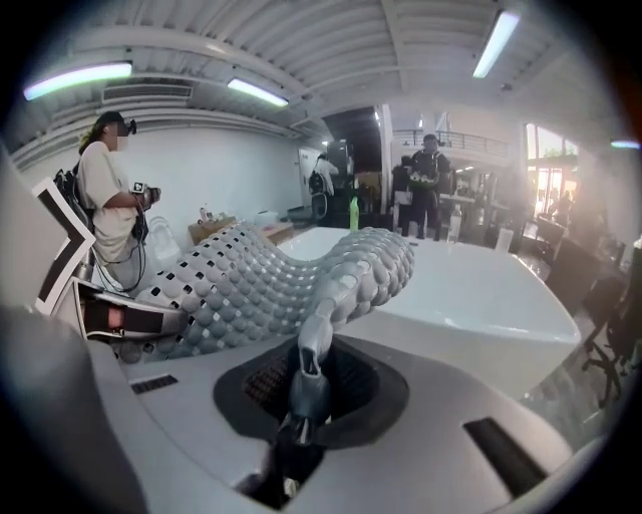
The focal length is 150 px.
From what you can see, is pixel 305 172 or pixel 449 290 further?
pixel 305 172

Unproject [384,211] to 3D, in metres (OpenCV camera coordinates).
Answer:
(1.466, -1.039, 3.125)

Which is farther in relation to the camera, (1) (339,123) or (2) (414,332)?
(1) (339,123)

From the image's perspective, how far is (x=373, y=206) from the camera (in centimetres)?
301.7

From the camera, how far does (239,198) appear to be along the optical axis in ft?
9.89

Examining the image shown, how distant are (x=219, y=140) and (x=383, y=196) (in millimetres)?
3646

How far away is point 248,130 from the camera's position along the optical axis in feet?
8.61

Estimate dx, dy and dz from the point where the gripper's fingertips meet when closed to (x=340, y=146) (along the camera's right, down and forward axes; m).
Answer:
(0.507, -2.620, 2.878)

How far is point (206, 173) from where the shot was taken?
7.389 feet

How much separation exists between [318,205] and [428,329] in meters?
2.62

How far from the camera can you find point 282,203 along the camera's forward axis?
4.25m

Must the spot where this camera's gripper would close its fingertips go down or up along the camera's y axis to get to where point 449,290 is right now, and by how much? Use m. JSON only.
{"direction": "down", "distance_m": 0.065}

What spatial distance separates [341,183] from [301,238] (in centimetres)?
290.6

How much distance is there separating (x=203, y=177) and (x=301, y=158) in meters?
3.37

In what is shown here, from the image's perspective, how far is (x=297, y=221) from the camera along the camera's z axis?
4162 mm

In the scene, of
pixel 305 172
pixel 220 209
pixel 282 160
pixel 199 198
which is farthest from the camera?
pixel 305 172

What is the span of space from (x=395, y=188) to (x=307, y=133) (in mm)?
3018

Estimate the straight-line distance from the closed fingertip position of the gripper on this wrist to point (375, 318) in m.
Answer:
0.34

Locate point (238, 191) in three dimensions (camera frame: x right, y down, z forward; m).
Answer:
(-1.775, -1.475, 2.950)

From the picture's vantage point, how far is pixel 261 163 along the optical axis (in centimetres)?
330.5

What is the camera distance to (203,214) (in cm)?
201.6

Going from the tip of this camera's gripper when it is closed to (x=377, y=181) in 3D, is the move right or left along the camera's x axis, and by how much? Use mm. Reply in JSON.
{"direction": "right", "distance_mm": 1211}

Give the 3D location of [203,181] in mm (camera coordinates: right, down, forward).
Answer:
(-2167, -1442, 2248)

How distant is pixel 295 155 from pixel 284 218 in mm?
2144

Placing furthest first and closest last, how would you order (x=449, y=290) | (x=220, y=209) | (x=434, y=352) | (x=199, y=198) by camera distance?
1. (x=220, y=209)
2. (x=199, y=198)
3. (x=449, y=290)
4. (x=434, y=352)

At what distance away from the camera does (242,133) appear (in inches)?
103.08

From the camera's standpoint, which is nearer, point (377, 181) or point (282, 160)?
point (377, 181)
